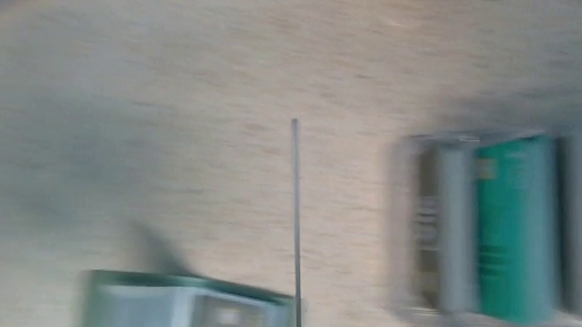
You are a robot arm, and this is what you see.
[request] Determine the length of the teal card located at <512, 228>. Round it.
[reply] It's 8cm long.
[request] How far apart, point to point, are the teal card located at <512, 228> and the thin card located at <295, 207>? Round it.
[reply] approx 14cm
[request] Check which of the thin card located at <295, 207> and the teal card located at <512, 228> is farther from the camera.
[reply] The more distant is the thin card.
